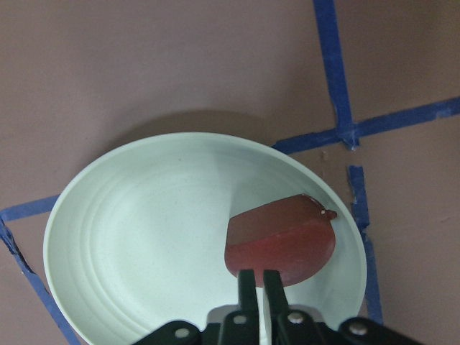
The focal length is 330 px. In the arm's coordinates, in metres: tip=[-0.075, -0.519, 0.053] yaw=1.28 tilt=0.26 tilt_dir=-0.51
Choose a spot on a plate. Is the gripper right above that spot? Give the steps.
Plate: pixel (134, 244)
Going straight down, the gripper lands at: (257, 269)
Gap right in the picture ≈ -0.081 m
Gap up in the picture ≈ -0.012 m (measured parallel to the ground, though from here the point appears above the landing spot)
Picture right, in the arm's axes = (cos(yaw), sin(yaw)) = (cos(1.28), sin(1.28)) = (0.287, 0.958)
Picture up, in the arm's axes = (-sin(yaw), cos(yaw)) = (-0.958, 0.287)
Move = gap right × picture right + gap up × picture up = -0.081 × (0.287, 0.958) + (-0.012) × (-0.958, 0.287) = (-0.012, -0.081) m
Goal = tip + move = (-0.075, -0.519) + (-0.012, -0.081) = (-0.087, -0.600) m
Distance to move = √((-0.012)² + (-0.081)²) = 0.082 m
Lined up (within 0.02 m)? 0.082 ≥ 0.02, so no
